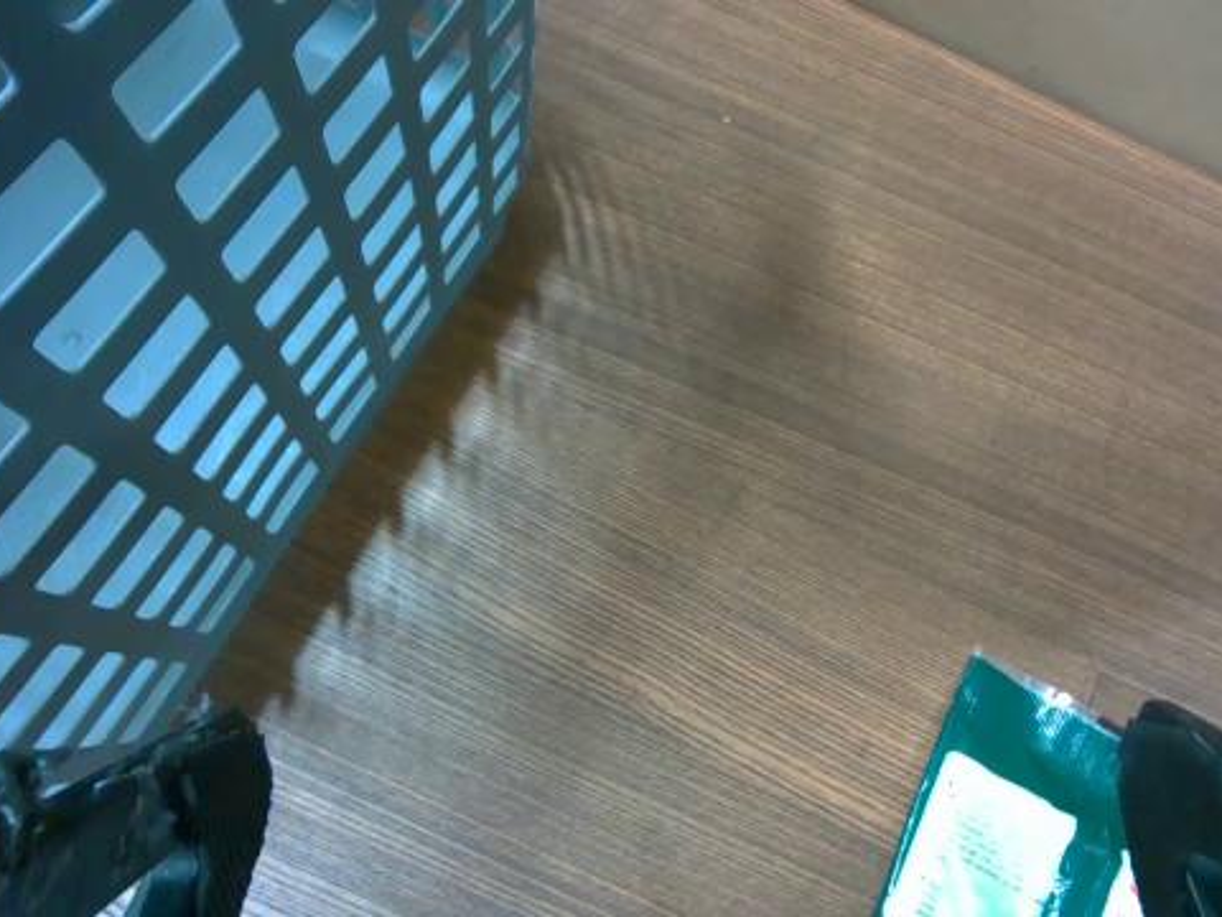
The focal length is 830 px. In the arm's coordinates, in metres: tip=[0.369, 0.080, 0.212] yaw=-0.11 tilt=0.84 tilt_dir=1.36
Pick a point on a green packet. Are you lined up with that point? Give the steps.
Green packet: at (1011, 849)
Where the gripper would land if lowered straight down: (628, 774)
Error right in the image ~ 0.141 m
Error up in the image ~ -0.026 m
Image right, in the arm's axes = (cos(yaw), sin(yaw)) = (cos(-0.11), sin(-0.11)) = (0.994, -0.110)
Image up, in the arm's axes = (-sin(yaw), cos(yaw)) = (0.110, 0.994)
Move = error right * image right + error up * image up = 0.141 * (0.994, -0.110) + (-0.026) * (0.110, 0.994) = (0.137, -0.041) m
Target = tip + move = (0.369, 0.080) + (0.137, -0.041) = (0.506, 0.039) m
Length of the move = sqrt(0.137**2 + (-0.041)**2) = 0.143 m
Lined up (within 0.02 m)? 0.143 >= 0.02, so no
